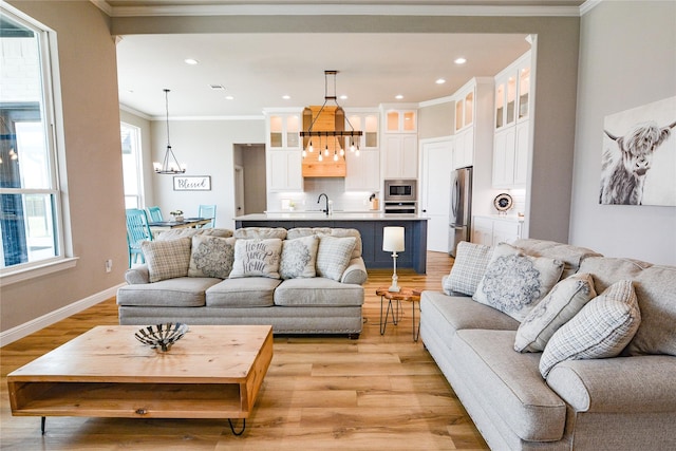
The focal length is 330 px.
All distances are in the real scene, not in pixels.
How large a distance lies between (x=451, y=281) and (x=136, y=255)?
488 centimetres

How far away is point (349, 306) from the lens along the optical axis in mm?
2721

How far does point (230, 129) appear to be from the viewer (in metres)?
7.95

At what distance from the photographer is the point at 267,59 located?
15.0 feet

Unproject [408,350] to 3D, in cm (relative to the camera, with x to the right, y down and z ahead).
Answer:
(56, 99, 262)

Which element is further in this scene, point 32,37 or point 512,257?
point 32,37

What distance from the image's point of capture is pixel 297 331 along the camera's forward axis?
2740mm

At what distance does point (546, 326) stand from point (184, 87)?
6.30 meters

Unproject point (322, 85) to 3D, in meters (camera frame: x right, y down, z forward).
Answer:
(-0.27, -2.45, 5.73)

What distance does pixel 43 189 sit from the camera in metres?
3.11

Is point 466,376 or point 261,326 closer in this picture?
point 466,376

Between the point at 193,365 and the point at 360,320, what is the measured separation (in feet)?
4.65

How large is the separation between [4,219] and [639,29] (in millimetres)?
5768

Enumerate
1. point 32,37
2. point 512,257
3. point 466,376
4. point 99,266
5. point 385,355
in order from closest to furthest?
point 466,376, point 512,257, point 385,355, point 32,37, point 99,266

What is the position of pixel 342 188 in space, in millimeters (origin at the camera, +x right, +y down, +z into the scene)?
(113, -875, 7793)

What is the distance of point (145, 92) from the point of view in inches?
238

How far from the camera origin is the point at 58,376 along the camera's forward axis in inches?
62.9

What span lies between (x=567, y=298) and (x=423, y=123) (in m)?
6.01

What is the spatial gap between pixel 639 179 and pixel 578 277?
206 cm

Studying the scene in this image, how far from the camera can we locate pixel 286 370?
2.32 meters

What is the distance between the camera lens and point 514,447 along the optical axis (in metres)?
1.29

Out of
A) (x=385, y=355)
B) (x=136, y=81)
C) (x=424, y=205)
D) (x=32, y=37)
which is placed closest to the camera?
(x=385, y=355)

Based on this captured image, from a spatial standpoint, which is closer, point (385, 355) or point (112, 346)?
point (112, 346)
